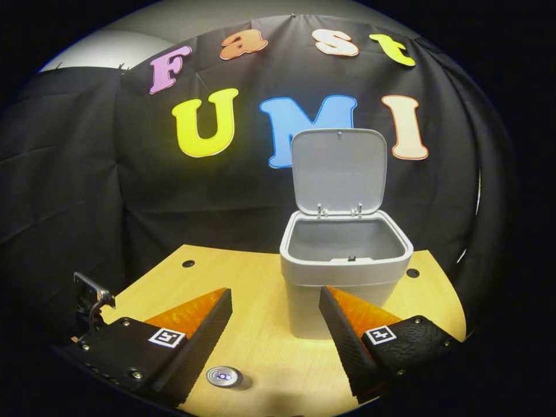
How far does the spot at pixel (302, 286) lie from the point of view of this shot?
23.2 cm.
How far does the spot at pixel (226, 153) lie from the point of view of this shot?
59.6 cm.
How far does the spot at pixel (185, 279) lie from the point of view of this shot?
50.5 cm.
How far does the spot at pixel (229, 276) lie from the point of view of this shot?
53.4 cm.
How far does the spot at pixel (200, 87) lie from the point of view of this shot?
49.4 cm.
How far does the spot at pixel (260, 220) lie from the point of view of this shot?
67.8 cm.
